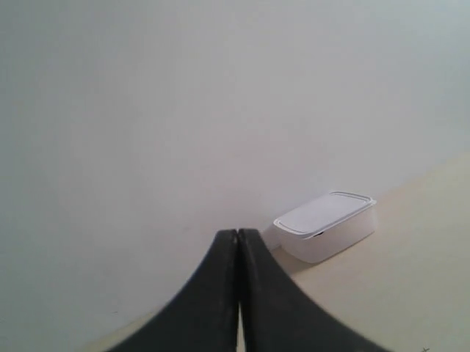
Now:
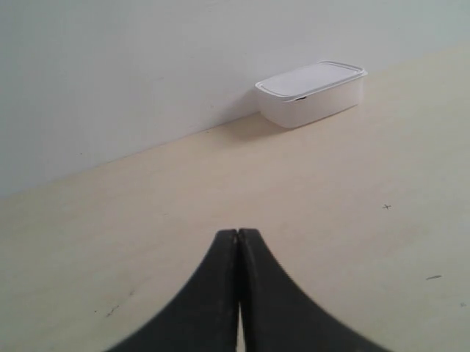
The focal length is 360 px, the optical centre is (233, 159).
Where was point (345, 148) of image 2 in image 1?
[371, 282]
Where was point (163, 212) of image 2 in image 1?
out of view
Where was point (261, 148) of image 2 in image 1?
hidden
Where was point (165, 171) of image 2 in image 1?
hidden
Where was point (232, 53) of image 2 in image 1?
[249, 197]
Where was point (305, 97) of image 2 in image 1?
[323, 232]
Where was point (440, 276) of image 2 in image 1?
out of view
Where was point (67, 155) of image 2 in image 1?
[102, 317]
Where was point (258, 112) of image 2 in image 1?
[281, 247]
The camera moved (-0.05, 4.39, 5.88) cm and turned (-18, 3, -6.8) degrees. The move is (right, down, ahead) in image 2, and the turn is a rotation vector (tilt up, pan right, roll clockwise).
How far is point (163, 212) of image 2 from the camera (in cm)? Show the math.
Match in image 1: out of view, so can't triangulate
Estimated depth ≈ 49.1 cm
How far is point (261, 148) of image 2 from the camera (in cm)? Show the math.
Match in image 1: hidden, so can't triangulate
Estimated depth ≈ 60.0 cm
